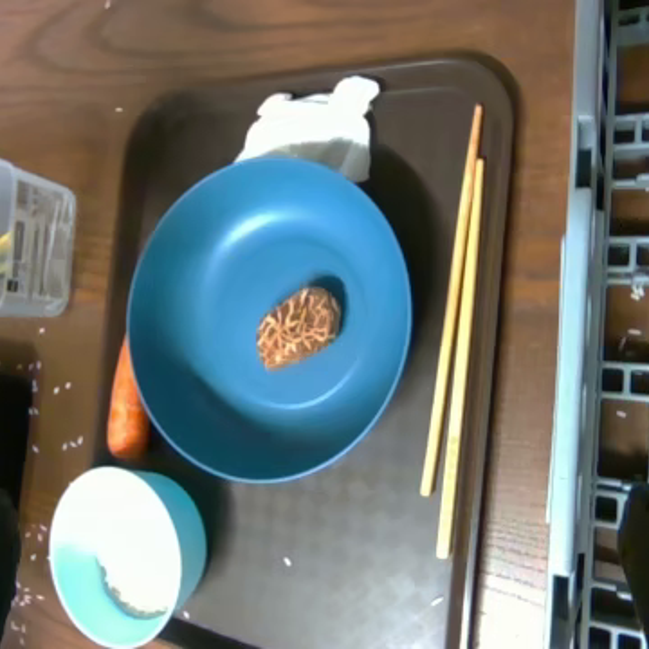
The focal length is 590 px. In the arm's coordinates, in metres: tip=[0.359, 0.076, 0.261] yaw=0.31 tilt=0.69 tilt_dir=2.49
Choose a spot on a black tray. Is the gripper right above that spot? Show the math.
Black tray: pixel (366, 592)
Going straight down, the gripper lands at: (524, 431)
Offset right in the picture: about -0.098 m
Offset up in the picture: about -0.102 m
Picture right, in the arm's axes = (cos(yaw), sin(yaw)) = (cos(0.31), sin(0.31)) = (0.952, 0.305)
Picture up, in the arm's axes = (-sin(yaw), cos(yaw)) = (-0.305, 0.952)
Move = offset right * picture right + offset up * picture up = -0.098 * (0.952, 0.305) + (-0.102) * (-0.305, 0.952) = (-0.062, -0.127) m
Goal = tip + move = (0.359, 0.076) + (-0.062, -0.127) = (0.297, -0.051) m
Distance to move = sqrt((-0.062)^2 + (-0.127)^2) = 0.141 m
Lined up (within 0.02 m)? 0.141 >= 0.02, so no
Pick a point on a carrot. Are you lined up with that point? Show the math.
Carrot: pixel (130, 424)
Going straight down, the gripper lands at: (524, 431)
Offset right in the picture: about -0.274 m
Offset up in the picture: about -0.003 m
Picture right, in the arm's axes = (cos(yaw), sin(yaw)) = (cos(0.31), sin(0.31)) = (0.952, 0.305)
Picture up, in the arm's axes = (-sin(yaw), cos(yaw)) = (-0.305, 0.952)
Move = offset right * picture right + offset up * picture up = -0.274 * (0.952, 0.305) + (-0.003) * (-0.305, 0.952) = (-0.260, -0.086) m
Goal = tip + move = (0.359, 0.076) + (-0.260, -0.086) = (0.099, -0.010) m
Distance to move = sqrt((-0.260)^2 + (-0.086)^2) = 0.274 m
Lined up (within 0.02 m)? 0.274 >= 0.02, so no
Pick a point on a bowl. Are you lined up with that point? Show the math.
Bowl: pixel (274, 231)
Going straight down, the gripper lands at: (524, 431)
Offset right in the picture: about -0.161 m
Offset up in the picture: about 0.133 m
Picture right, in the arm's axes = (cos(yaw), sin(yaw)) = (cos(0.31), sin(0.31)) = (0.952, 0.305)
Picture up, in the arm's axes = (-sin(yaw), cos(yaw)) = (-0.305, 0.952)
Move = offset right * picture right + offset up * picture up = -0.161 * (0.952, 0.305) + 0.133 * (-0.305, 0.952) = (-0.194, 0.078) m
Goal = tip + move = (0.359, 0.076) + (-0.194, 0.078) = (0.165, 0.154) m
Distance to move = sqrt((-0.194)^2 + 0.078^2) = 0.209 m
Lined up (within 0.02 m)? 0.209 >= 0.02, so no
